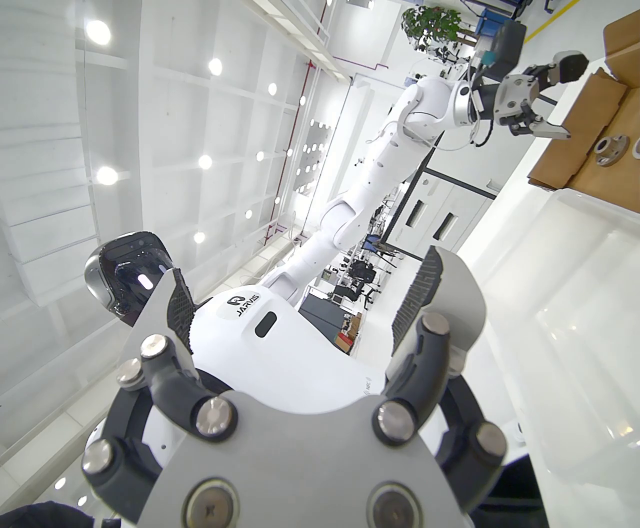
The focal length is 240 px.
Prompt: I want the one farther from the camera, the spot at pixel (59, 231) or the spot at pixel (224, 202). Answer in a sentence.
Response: The spot at pixel (224, 202) is more distant.

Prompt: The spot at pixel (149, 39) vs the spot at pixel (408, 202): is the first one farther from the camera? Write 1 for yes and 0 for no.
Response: 1

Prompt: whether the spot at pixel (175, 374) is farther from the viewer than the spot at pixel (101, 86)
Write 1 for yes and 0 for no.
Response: 0

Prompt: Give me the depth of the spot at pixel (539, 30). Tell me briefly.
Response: About 2.51 metres.

